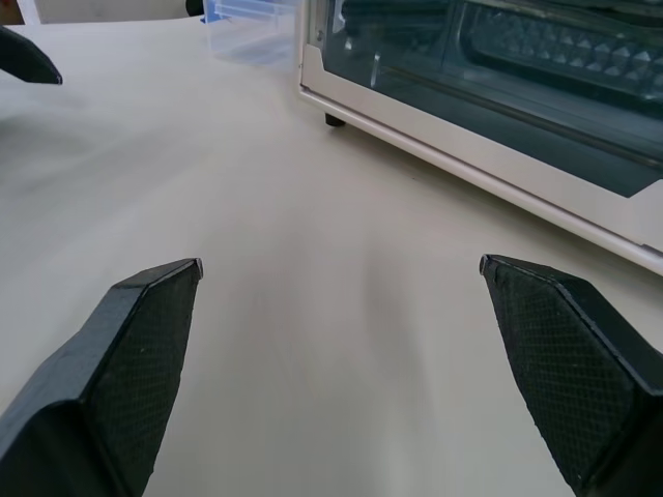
- nearest to cam (pixel <126, 375>|pixel <448, 115>): Pixel <126, 375>
- shallower of pixel <314, 54> and pixel <390, 267>: Pixel <390, 267>
- pixel <624, 230> range from camera: 20 cm
- pixel <571, 311> depth (from camera): 7 cm
- pixel <369, 348> z-depth: 17 cm
- range pixel <369, 348> to pixel <314, 54>: 22 cm
- estimated 3D distance, pixel <126, 375> to pixel <390, 267>: 16 cm
